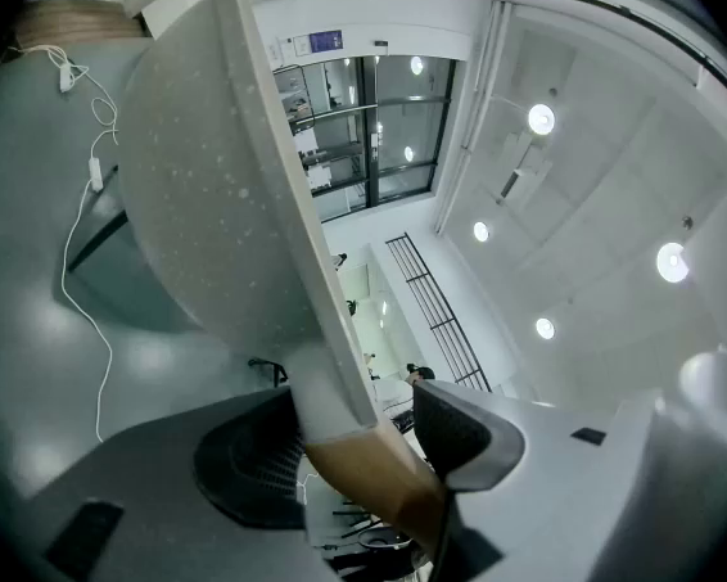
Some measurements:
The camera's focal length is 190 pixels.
Query: quick q: the point at (519,207) farther from cam than the point at (511,332)? True or false?
Result: false
Query: quick q: the point at (454,126) farther from cam than the point at (518,291)? True or false?
Result: false
Query: quick q: the point at (418,148) farther from cam than the point at (421,302)? True or false?
Result: false
